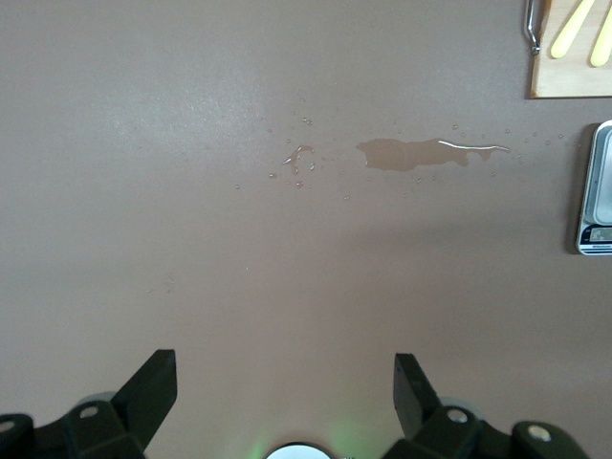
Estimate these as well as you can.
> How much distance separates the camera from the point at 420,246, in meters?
0.598 meters
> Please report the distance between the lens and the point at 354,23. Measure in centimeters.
51.6 centimeters
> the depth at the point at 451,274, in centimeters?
61.0 centimeters
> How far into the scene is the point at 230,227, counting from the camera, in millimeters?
592 millimeters
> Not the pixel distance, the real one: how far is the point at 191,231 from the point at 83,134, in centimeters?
21.6 centimeters
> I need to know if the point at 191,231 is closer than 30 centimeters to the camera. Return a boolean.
false
